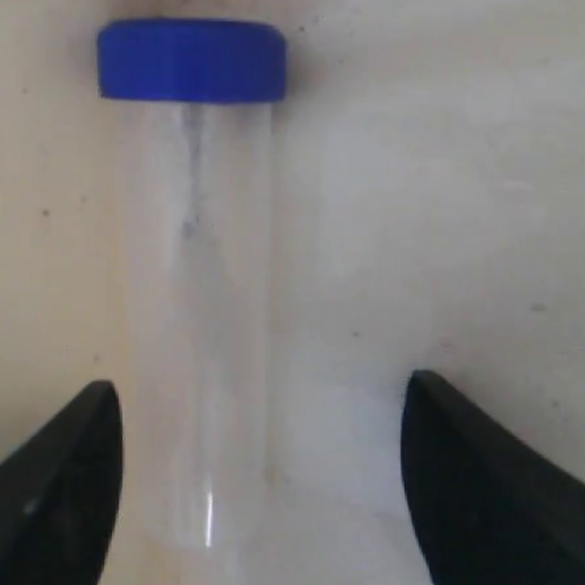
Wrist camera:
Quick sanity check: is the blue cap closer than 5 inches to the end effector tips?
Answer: Yes.
